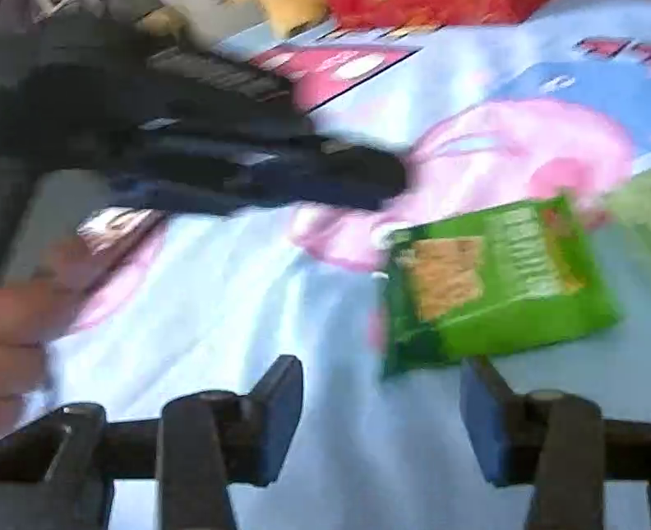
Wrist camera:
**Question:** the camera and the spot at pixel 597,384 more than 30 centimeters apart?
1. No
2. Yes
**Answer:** 1

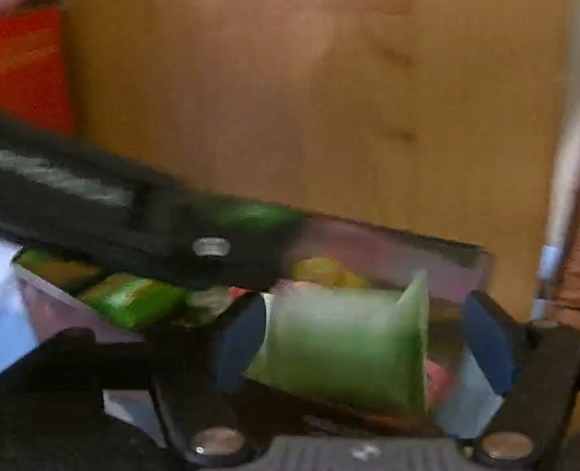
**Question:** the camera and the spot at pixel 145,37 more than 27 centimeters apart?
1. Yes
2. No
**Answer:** 1

